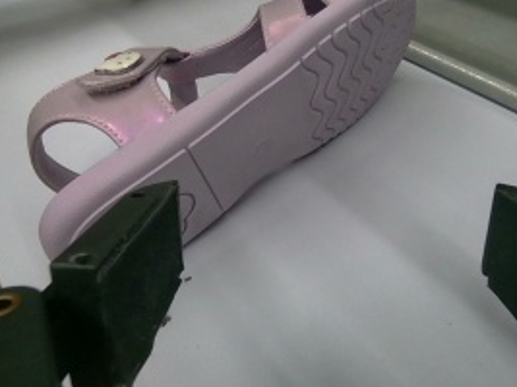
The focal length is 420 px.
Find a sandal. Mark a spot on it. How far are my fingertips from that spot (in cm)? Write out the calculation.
Where the fingertips would meet: at (325, 198), depth: about 11.2 cm
Sandal: at (314, 55), depth: about 14.8 cm
Forward = object depth - fingertip depth = 14.8 - 11.2 = 3.6 cm
Right of the fingertips: about -0.1 cm
Down from the fingertips: about -4.8 cm
Distance = sqrt(forward^2 + right^2 + down^2) = sqrt(3.6^2 + (-0.1)^2 + (-4.8)^2) = 6.0 cm
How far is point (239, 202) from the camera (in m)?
0.184
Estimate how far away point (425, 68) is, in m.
0.233
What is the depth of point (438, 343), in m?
0.137
